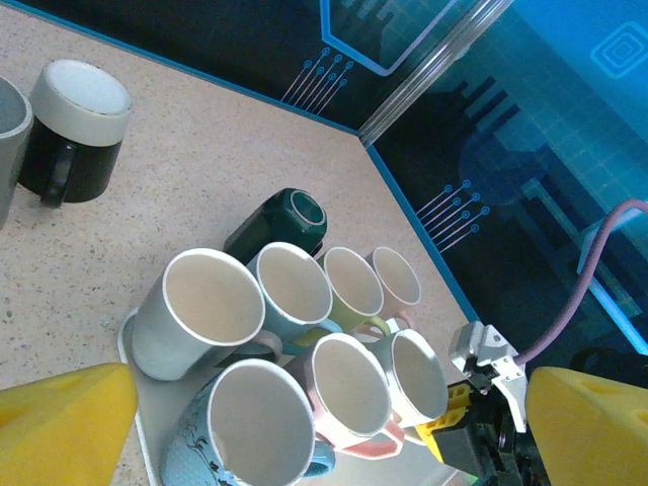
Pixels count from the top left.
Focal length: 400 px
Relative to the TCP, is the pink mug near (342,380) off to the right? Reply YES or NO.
YES
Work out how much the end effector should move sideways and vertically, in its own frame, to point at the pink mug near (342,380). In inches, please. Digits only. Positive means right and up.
(0.5, -7.4)
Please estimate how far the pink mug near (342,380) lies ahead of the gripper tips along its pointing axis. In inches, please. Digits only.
7.2
